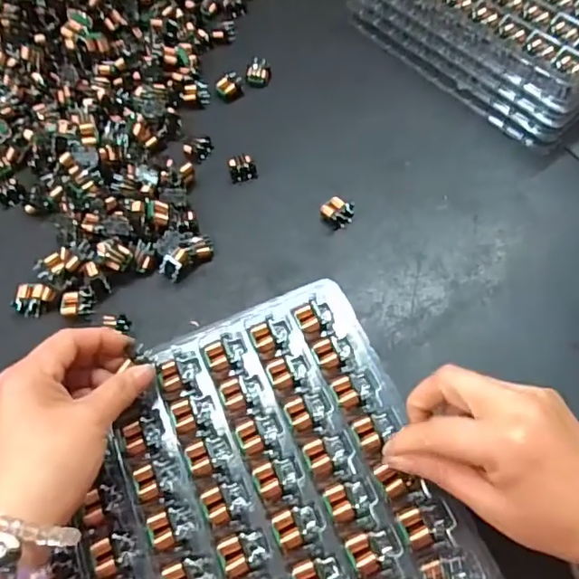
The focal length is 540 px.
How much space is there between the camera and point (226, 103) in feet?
1.612

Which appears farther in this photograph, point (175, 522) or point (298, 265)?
point (298, 265)

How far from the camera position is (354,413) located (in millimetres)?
325

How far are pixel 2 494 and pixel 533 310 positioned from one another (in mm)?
342

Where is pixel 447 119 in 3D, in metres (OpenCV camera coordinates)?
(0.140, -0.151, 0.476)

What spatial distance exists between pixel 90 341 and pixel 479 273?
274 mm

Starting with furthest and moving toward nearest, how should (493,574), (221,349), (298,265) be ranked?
1. (298,265)
2. (221,349)
3. (493,574)

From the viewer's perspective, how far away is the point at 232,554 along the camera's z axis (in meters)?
0.292

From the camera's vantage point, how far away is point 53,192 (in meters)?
0.419

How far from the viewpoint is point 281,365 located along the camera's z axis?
0.343 m

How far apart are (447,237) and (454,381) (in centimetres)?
16.9

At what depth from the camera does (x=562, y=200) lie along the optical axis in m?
0.424

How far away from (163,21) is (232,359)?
352mm

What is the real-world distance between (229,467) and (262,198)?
0.221m

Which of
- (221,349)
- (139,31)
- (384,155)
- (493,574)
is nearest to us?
(493,574)

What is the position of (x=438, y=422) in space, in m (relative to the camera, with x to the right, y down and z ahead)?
(0.077, 0.069, 0.277)

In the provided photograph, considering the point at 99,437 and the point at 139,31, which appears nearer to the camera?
the point at 99,437

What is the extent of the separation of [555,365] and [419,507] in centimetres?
14.5

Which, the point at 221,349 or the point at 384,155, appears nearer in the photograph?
the point at 221,349

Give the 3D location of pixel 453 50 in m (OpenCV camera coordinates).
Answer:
(0.146, -0.212, 0.475)

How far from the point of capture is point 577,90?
432mm

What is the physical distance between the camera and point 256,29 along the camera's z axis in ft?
1.761

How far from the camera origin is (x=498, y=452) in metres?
0.249
